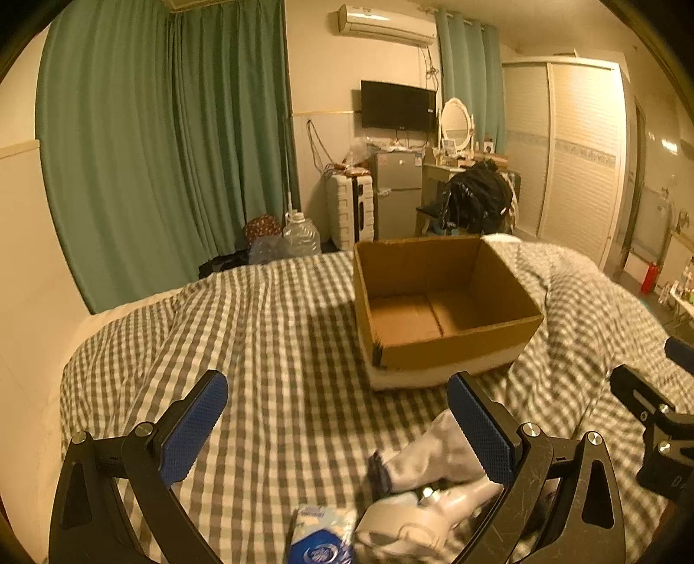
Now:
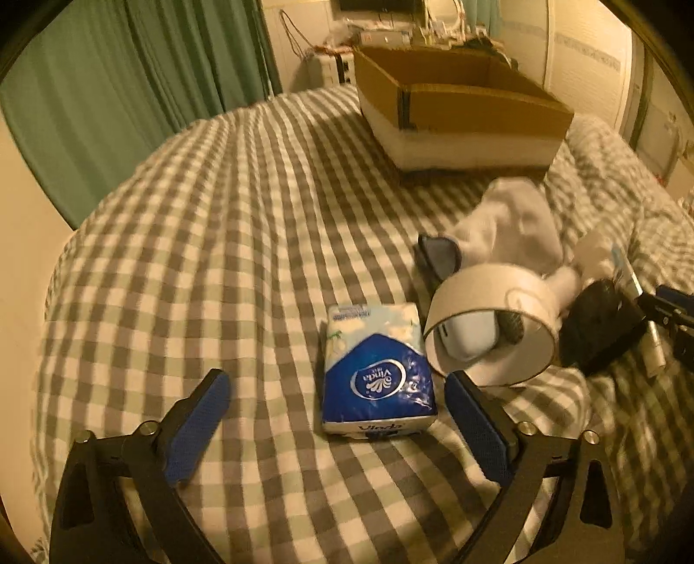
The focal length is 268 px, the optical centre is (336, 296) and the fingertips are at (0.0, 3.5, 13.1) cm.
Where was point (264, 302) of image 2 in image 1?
[257, 495]
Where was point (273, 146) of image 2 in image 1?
[275, 344]
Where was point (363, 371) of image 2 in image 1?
[312, 549]
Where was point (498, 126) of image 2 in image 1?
[461, 356]
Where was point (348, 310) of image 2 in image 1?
[310, 510]
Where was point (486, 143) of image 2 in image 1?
[449, 368]
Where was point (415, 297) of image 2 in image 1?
[361, 498]
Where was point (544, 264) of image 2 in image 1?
[466, 478]
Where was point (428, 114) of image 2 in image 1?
[397, 360]
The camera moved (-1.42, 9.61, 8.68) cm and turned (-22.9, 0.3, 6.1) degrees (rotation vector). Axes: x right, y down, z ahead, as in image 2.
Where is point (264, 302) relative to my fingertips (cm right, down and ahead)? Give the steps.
Same point in image 1: (257, 495)
Lens distortion: too large to triangulate
Depth ≈ 15.5 cm
Right of the camera = (x - centre x) · depth / focal length = (264 - 336) · 15.5 / 268 = -4.2 cm
Down from the camera = (y - centre y) · depth / focal length = (302 - 296) · 15.5 / 268 = 0.3 cm
From the fingertips = (right, down, depth) - fingertips = (-4.2, 0.3, 15.5) - (0.0, 3.5, 13.1) = (-4.2, -3.2, 2.4) cm
Would the fingertips close on that exact spot? no
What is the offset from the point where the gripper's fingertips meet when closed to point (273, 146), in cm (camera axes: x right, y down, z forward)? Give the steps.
Same point in image 1: (275, 344)
Lens distortion: too large to triangulate
Depth ≈ 25.2 cm
Right of the camera ≈ -6.8 cm
Down from the camera ≈ -16.2 cm
From the fingertips = (right, down, depth) - fingertips = (-6.8, -16.2, 25.2) - (0.0, 3.5, 13.1) = (-6.8, -19.7, 12.1) cm
Would the fingertips close on that exact spot? no
